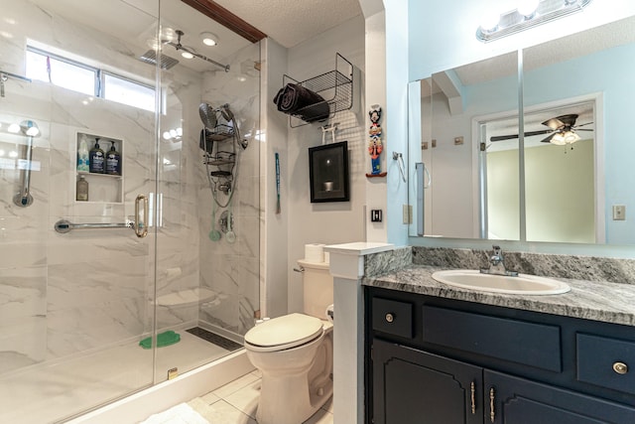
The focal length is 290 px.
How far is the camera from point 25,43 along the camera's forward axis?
195cm

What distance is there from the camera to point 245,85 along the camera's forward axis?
8.34ft

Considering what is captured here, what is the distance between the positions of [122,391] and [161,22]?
249 centimetres

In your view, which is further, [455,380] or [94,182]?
[94,182]

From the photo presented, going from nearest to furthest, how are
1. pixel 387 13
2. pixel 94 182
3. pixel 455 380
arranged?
pixel 455 380
pixel 387 13
pixel 94 182

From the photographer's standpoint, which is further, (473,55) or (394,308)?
(473,55)

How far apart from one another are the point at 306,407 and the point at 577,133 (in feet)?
6.24

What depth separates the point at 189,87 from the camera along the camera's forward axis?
101 inches

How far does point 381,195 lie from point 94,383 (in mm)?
2134

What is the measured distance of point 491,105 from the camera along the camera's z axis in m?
1.48

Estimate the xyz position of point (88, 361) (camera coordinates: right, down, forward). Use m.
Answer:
(-1.65, 1.08, 2.11)

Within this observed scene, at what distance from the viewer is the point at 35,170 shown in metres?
2.00

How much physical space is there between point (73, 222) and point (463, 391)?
8.78 feet

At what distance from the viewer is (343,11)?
2.07m

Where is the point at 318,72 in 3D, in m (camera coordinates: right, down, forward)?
(0.01, -1.11, 2.33)

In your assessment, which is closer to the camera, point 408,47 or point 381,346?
point 381,346

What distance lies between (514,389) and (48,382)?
2.59 meters

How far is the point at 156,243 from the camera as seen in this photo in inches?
93.4

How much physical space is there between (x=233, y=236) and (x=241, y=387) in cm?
118

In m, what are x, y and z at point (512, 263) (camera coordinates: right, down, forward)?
(0.91, 0.24, 1.37)

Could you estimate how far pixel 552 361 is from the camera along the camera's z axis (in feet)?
2.92

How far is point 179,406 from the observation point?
1749mm

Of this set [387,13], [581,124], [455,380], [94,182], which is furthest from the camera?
[94,182]
